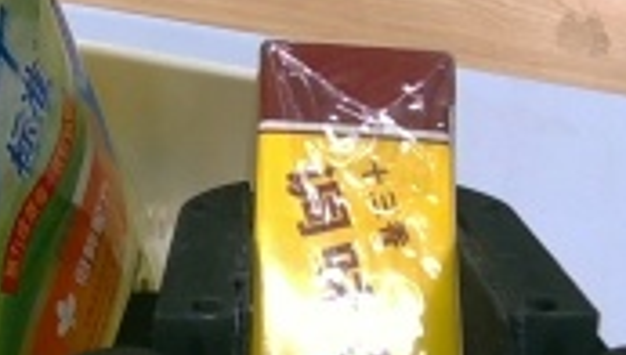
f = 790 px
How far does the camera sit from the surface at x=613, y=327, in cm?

27.7cm

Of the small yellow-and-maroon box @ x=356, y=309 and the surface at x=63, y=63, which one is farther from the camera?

the surface at x=63, y=63

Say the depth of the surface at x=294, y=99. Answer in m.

0.099m

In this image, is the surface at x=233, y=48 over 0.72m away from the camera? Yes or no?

no

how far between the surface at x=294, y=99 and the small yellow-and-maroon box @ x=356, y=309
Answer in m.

0.027m

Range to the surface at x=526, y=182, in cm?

29.9cm

